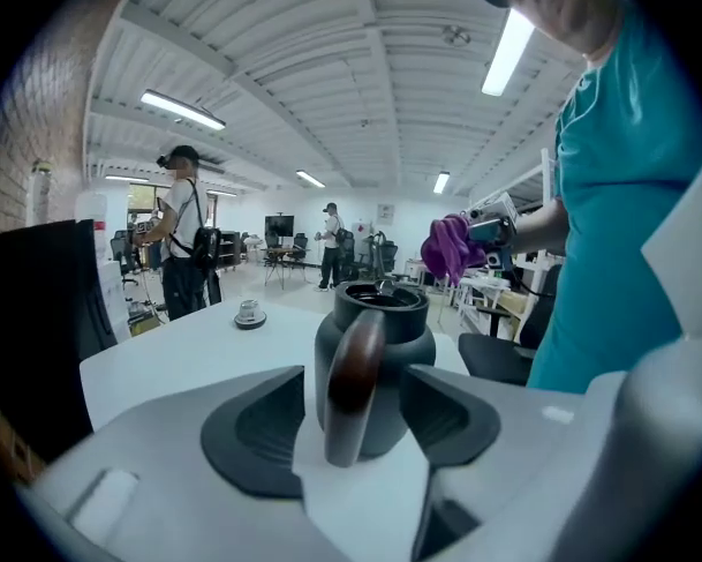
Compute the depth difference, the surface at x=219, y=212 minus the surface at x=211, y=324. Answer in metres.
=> 4.78 metres
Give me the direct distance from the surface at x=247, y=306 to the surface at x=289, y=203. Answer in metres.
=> 5.41 metres
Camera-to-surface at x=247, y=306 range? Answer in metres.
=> 0.44 metres
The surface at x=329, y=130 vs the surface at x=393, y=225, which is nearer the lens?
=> the surface at x=329, y=130
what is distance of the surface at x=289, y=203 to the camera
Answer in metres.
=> 4.98 metres
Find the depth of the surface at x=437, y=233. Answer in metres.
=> 0.27 metres
